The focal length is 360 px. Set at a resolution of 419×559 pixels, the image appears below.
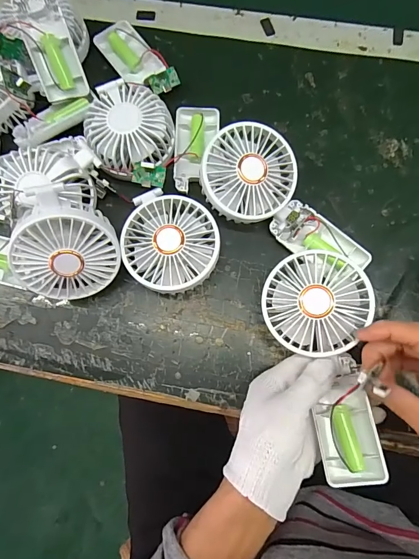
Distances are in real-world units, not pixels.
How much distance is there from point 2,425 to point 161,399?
38.16 inches

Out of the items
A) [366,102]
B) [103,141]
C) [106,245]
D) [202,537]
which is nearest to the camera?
[202,537]

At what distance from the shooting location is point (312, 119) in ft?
1.262

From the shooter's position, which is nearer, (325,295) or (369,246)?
(325,295)

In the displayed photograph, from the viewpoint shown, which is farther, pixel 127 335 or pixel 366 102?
pixel 366 102

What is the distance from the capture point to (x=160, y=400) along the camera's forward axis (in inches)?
12.82

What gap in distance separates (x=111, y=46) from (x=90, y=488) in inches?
42.90

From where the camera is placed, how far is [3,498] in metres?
1.037

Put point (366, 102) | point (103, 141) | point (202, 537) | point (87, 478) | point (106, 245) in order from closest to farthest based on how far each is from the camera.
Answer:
point (202, 537) < point (106, 245) < point (103, 141) < point (366, 102) < point (87, 478)

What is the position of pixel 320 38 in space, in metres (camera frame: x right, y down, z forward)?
(0.127, -0.275, 0.406)

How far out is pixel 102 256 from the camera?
12.17 inches

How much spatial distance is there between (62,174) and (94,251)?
80 millimetres

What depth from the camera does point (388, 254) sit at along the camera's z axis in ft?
1.140

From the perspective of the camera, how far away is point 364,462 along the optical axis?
0.904 feet

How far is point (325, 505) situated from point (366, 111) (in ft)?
1.348

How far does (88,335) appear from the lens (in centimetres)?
34.1

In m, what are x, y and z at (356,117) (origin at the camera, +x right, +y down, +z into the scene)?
(0.159, -0.175, 0.385)

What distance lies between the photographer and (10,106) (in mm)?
357

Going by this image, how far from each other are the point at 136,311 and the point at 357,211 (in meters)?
0.243

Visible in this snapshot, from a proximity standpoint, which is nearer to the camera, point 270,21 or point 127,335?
point 127,335

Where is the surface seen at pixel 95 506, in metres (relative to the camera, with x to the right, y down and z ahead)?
(-0.323, 0.646, 1.011)

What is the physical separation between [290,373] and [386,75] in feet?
1.129

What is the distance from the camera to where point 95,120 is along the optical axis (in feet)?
1.154
